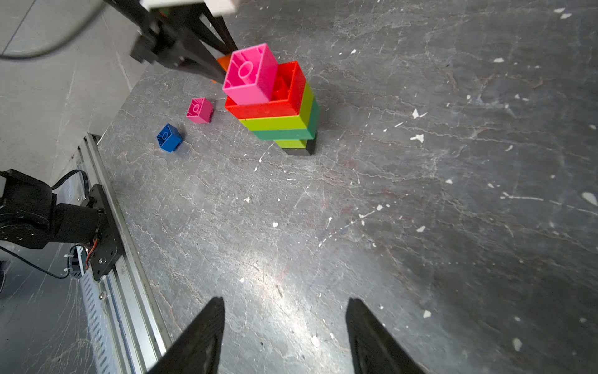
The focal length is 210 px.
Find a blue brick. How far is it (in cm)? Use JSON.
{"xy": [169, 137], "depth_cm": 35.2}
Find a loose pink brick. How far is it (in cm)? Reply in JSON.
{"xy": [200, 109], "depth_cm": 33.8}
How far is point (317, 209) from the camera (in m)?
0.23
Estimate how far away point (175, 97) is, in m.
0.42
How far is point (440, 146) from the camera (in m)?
0.19
